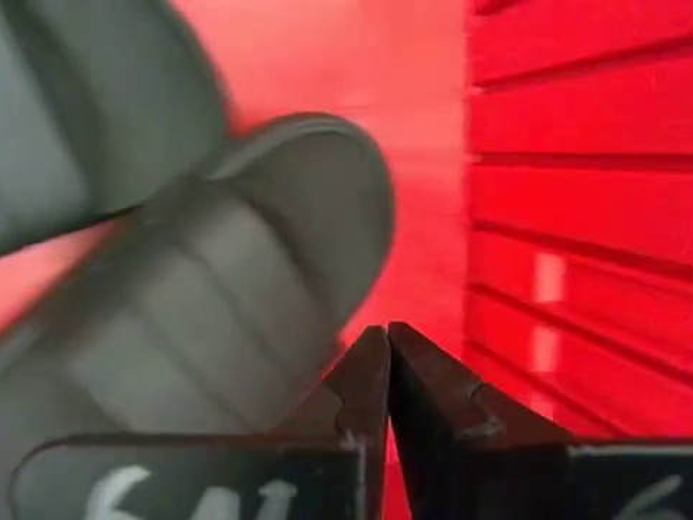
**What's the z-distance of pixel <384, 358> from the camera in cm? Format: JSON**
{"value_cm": 8.4}

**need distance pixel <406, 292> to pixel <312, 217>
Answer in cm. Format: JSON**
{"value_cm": 8.2}

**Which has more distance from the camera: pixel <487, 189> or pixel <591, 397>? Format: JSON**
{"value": "pixel <487, 189>"}

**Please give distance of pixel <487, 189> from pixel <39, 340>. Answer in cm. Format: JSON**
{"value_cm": 19.6}

